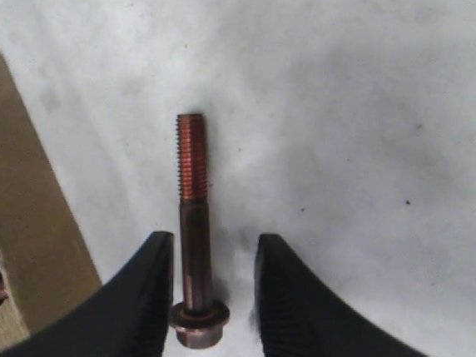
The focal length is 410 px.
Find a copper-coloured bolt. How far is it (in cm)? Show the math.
Location: (193, 221)
Edges: (199, 348), (205, 119)
Size in pixels = sqrt((205 - 199)^2 + (348 - 119)^2) = 229 px
Real size: about 7.2 cm
Distance = focal length * real size / size in pixels = 410 * 7.2 / 229 = 12.9 cm
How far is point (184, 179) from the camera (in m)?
0.129
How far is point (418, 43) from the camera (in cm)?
10.2
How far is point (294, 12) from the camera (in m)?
0.114
